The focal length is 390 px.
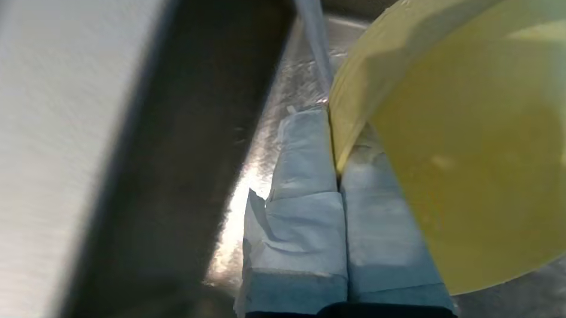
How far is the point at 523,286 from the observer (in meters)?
0.409

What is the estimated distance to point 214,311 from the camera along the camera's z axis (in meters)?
0.465

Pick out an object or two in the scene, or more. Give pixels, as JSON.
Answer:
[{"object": "bowl", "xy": [507, 132]}]

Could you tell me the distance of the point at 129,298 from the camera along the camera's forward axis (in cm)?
34.2

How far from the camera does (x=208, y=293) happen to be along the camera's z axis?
1.557ft

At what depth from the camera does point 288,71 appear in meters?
0.496

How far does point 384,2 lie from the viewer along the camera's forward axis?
41.5 centimetres
